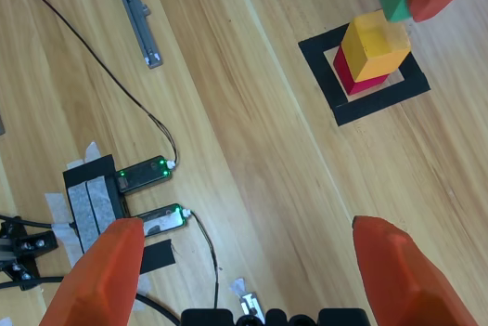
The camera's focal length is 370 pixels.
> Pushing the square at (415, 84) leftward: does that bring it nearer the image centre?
Yes.
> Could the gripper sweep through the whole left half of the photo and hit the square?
No.
